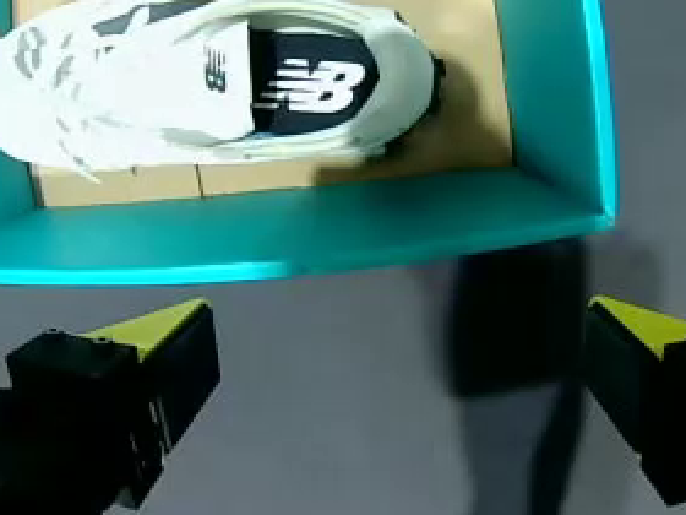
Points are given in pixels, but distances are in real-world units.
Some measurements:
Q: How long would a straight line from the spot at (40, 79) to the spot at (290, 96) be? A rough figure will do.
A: around 15 centimetres
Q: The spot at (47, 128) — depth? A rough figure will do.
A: around 25 centimetres
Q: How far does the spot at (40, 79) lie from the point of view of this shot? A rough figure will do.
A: around 24 centimetres
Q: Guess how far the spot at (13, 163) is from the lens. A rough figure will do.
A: around 33 centimetres
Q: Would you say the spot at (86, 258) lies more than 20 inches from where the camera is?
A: no
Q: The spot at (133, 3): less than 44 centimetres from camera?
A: yes
